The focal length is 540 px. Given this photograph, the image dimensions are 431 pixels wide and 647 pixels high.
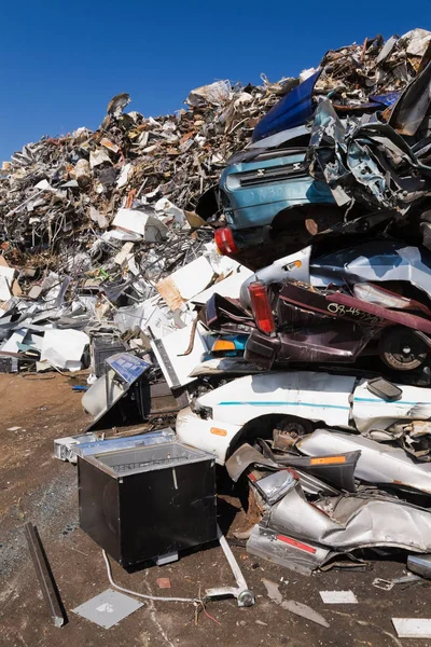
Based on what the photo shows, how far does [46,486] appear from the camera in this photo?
4797 mm

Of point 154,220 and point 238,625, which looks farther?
point 154,220

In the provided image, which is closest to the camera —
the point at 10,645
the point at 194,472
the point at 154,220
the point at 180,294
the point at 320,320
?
the point at 10,645

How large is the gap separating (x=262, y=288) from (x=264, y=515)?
5.57ft

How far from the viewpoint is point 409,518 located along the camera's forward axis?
3574mm

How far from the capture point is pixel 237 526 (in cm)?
415

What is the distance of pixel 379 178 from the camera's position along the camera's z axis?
3.92 meters

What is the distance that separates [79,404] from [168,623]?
493cm

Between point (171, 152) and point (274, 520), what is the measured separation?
10988mm

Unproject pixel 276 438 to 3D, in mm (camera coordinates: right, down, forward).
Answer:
(520, 979, 4582)

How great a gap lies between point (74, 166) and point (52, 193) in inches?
50.9

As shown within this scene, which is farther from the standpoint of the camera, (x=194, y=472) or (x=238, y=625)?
(x=194, y=472)

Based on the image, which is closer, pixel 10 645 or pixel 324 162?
pixel 10 645

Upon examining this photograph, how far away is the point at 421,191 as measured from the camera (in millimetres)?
3967

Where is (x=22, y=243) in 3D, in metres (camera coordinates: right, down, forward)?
(-5.18, -2.15, 14.38)

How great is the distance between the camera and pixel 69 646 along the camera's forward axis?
9.21ft

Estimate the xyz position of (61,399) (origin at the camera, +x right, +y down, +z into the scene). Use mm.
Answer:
(-2301, 1139, 8047)

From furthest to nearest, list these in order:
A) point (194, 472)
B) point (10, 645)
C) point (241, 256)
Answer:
point (241, 256)
point (194, 472)
point (10, 645)

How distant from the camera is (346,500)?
3883 mm

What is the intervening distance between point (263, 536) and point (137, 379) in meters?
2.87

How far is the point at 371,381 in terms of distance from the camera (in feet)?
14.2

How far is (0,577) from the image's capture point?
3.46m

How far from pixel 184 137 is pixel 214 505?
11670 mm
